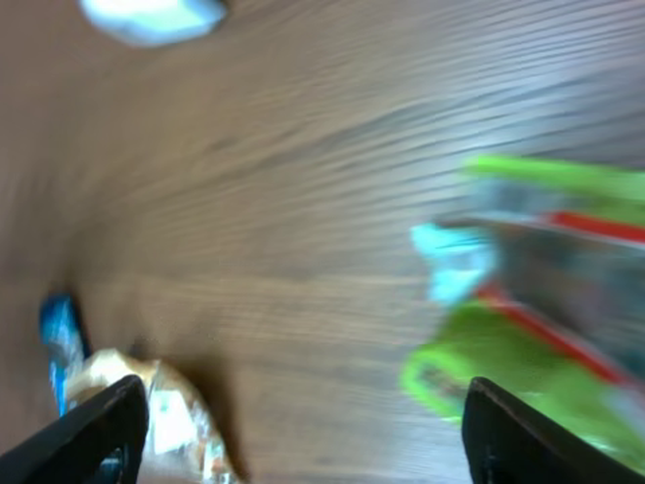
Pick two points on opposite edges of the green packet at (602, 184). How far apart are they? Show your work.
Real span: about 2.9 cm
Opposite edges: (599, 216), (605, 167)
Span in pixels = sqrt((605 - 599)^2 + (216 - 167)^2) = 49 px
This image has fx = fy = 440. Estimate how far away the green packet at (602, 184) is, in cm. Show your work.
Distance from the camera = focal length * real span / span in pixels = 440 * 2.9 / 49 = 26.0 cm
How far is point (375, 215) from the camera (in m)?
0.321
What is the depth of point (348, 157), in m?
0.322
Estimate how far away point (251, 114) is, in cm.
35.3
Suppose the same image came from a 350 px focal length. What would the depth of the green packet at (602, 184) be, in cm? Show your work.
Distance from the camera = focal length * real span / span in pixels = 350 * 2.9 / 49 = 20.7 cm
